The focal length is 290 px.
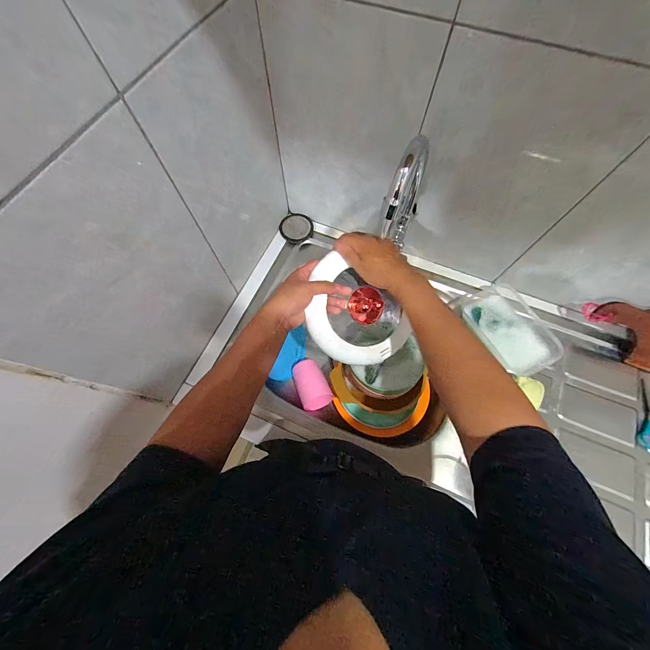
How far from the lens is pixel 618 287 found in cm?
52.0

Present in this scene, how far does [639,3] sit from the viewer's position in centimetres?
26.8

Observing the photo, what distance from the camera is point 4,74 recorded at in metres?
0.197

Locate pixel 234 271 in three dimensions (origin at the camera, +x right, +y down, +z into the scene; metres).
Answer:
(-0.181, -0.106, 0.575)

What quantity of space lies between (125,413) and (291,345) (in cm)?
33.7

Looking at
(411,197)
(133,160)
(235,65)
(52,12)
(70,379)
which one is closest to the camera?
(52,12)

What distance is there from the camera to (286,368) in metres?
0.676

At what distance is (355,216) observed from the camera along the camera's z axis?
0.608 m

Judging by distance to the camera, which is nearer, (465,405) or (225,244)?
(465,405)

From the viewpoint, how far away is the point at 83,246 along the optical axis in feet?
0.936

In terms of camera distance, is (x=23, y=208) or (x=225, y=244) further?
(x=225, y=244)

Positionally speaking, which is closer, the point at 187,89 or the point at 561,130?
the point at 187,89

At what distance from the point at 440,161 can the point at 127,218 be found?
43.7 centimetres

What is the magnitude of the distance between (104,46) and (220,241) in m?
0.267

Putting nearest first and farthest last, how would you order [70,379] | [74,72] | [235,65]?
[74,72], [70,379], [235,65]

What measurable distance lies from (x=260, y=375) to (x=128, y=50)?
35.4cm

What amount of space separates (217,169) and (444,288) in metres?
0.489

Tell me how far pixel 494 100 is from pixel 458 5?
0.363 ft

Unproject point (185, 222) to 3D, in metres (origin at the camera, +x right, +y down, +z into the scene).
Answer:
(-0.193, -0.141, 0.399)

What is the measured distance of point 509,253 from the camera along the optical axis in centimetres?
55.2

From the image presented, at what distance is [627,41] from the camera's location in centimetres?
28.6

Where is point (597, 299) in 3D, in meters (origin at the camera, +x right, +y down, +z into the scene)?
(0.529, -0.049, 0.562)

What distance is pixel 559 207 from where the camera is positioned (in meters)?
0.435
